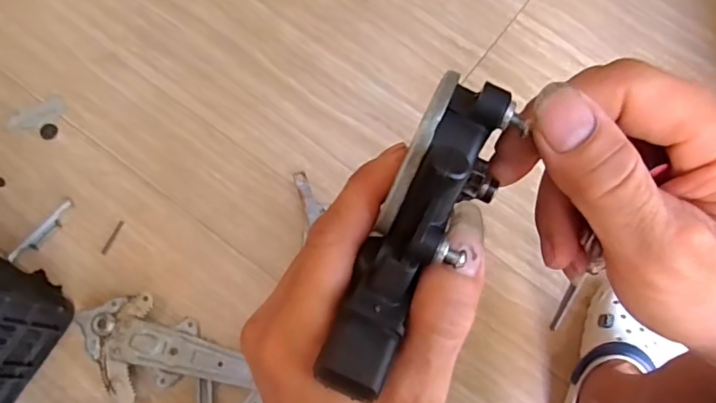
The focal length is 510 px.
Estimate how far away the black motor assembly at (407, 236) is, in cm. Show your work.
Edge pixels: (493, 85), (344, 395)
Physical size ≈ 11.8 cm
Size in the image = sqrt((493 - 344)^2 + (395 - 85)^2) = 344 px
Distance from the camera = focal length * physical size / size in the image = 510 * 11.8 / 344 = 17.5 cm
